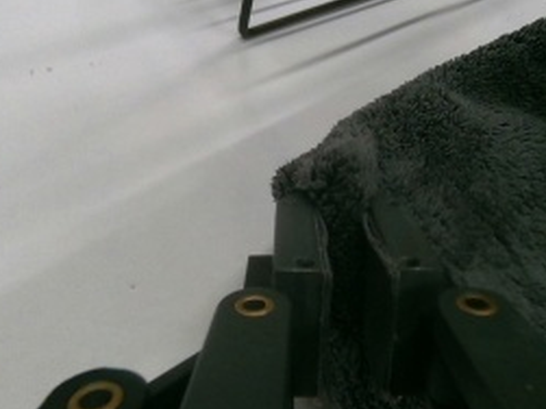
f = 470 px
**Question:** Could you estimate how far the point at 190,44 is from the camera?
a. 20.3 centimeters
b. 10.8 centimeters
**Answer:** a.

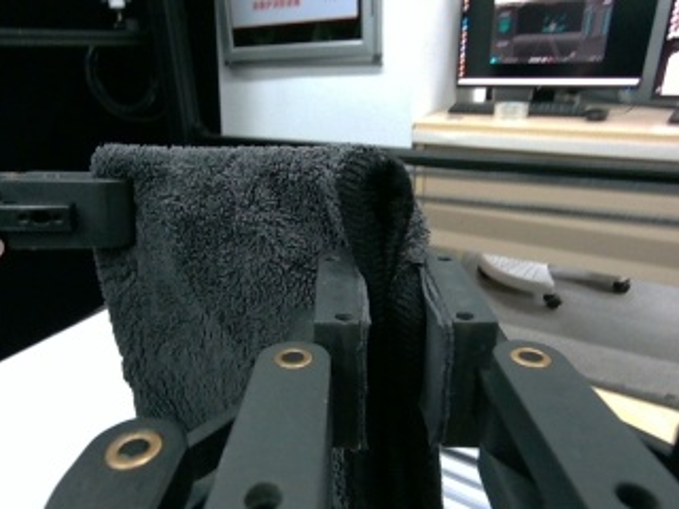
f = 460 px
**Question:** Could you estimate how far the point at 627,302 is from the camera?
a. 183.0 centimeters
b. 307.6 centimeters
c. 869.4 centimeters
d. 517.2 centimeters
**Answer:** a.

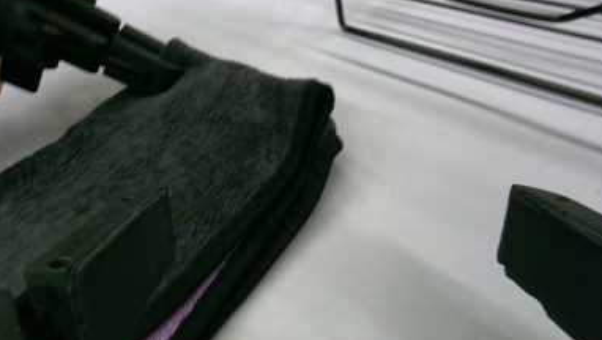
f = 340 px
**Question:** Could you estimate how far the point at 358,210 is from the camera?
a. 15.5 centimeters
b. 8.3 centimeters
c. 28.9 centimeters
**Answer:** a.

